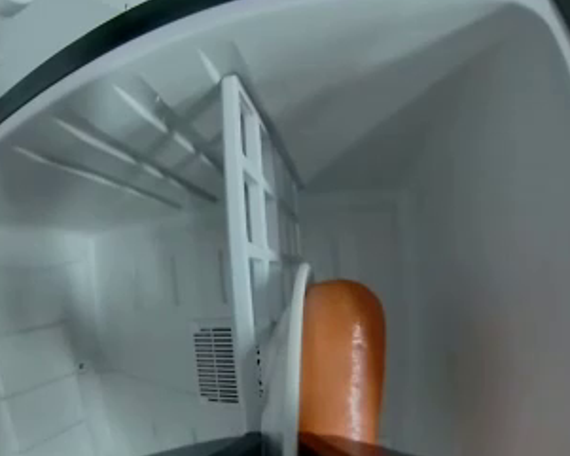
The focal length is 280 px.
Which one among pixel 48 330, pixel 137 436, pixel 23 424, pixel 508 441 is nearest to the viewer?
pixel 508 441

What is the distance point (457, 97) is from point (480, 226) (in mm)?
67

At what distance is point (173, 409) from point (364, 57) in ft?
1.265

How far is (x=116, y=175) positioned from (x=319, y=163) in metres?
0.149

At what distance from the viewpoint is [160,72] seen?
0.108 metres

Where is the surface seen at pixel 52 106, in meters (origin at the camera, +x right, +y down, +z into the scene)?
(-0.104, -0.061, 0.109)

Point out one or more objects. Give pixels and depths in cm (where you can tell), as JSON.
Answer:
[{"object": "orange sausage", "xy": [338, 356], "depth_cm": 11.4}, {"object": "wire shelf", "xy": [245, 184]}]

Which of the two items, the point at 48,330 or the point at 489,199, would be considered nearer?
the point at 489,199

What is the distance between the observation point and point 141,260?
327 mm

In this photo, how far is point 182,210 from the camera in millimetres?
310

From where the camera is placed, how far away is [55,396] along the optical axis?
23.6cm

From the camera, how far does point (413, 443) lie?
23.4 centimetres

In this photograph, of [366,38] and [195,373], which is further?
[195,373]

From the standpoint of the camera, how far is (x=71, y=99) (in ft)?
0.356

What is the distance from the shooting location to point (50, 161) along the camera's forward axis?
0.151 m

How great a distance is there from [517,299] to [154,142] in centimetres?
20.2

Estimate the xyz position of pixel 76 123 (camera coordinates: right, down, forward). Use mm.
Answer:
(-102, -57, 125)

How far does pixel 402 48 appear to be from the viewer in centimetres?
10.5
